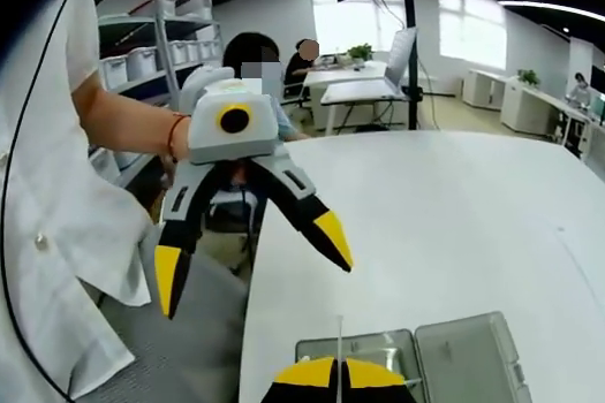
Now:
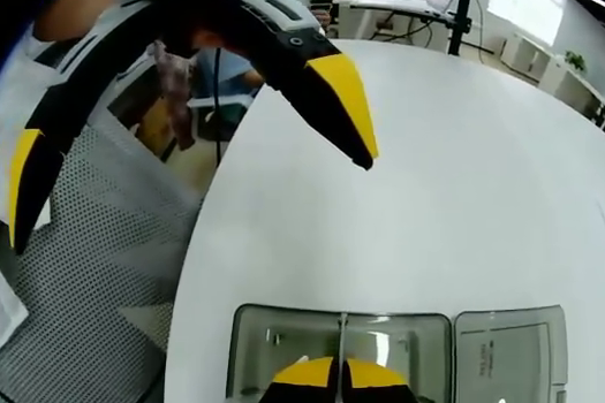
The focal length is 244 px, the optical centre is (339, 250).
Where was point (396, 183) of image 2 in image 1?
[376, 260]
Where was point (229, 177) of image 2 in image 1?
[264, 271]
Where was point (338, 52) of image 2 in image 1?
[327, 209]
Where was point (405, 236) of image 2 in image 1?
[385, 293]
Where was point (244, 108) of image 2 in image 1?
[248, 206]
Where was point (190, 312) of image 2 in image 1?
[254, 360]
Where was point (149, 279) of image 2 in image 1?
[221, 341]
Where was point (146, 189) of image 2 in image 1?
[212, 283]
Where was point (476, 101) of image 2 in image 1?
[432, 174]
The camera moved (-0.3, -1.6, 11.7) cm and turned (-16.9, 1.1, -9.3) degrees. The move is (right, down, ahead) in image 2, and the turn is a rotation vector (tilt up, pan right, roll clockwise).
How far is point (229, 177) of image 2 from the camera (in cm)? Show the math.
Match in image 1: (264, 271)
Lens distortion: too large to triangulate
Estimated depth ≈ 21.7 cm
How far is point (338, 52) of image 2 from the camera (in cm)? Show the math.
Match in image 1: (327, 209)
Lens distortion: too large to triangulate
Estimated depth ≈ 7.5 cm
